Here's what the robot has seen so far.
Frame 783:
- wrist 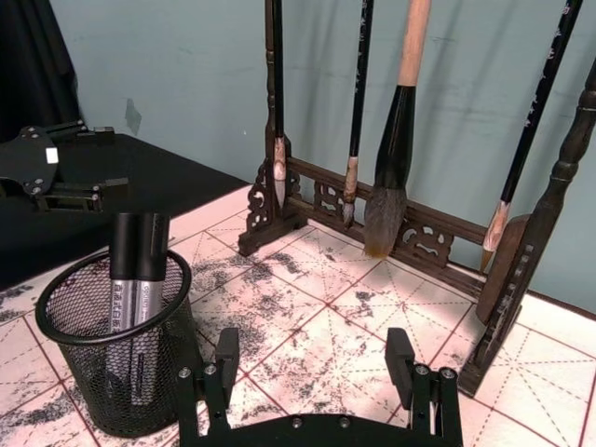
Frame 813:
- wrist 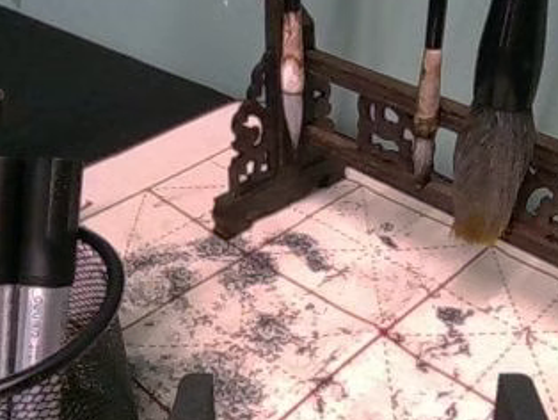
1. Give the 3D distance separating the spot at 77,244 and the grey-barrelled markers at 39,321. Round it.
about 0.03 m
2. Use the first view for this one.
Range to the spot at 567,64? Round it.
about 0.27 m
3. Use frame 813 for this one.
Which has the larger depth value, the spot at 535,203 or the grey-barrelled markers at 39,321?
the spot at 535,203
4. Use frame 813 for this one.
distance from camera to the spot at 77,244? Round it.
about 0.26 m
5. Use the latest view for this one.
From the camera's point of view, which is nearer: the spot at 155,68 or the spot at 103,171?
the spot at 103,171
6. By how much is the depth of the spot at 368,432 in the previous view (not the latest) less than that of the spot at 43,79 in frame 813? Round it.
0.51 m
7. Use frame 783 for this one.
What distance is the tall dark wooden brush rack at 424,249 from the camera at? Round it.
about 0.30 m
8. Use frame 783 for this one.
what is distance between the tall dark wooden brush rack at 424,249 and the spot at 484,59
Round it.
about 0.17 m
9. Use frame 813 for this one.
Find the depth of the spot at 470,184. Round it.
about 0.28 m
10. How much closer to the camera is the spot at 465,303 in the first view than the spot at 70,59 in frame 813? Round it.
0.30 m
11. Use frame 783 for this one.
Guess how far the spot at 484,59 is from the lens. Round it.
about 0.31 m
